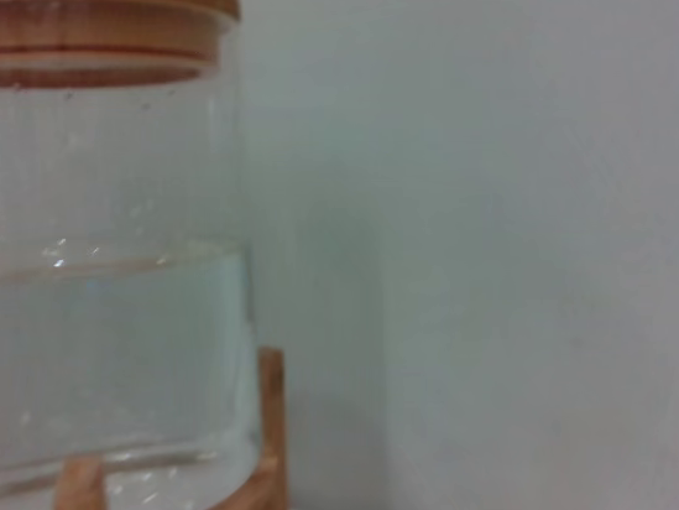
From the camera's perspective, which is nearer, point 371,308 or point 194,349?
point 194,349

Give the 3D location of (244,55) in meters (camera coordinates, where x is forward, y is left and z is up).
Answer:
(0.470, 0.059, 0.124)

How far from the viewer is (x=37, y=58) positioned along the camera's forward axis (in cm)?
27.0

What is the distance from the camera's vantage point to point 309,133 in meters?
0.46

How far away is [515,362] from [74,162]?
26.5cm

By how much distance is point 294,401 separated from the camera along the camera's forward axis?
0.49 meters

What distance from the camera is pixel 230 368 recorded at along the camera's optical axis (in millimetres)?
331

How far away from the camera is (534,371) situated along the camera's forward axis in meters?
0.43

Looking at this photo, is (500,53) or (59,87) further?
(500,53)

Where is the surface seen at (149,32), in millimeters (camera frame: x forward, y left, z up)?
(282, 71, 83)

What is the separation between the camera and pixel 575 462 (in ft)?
1.40

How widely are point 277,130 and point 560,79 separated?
0.554 ft

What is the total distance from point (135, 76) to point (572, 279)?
25.2 cm

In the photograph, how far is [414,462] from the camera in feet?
1.52

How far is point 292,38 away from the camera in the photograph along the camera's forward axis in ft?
1.49

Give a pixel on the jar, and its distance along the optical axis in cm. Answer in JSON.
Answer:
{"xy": [83, 329], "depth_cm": 27.9}

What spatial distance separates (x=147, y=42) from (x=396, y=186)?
7.62 inches
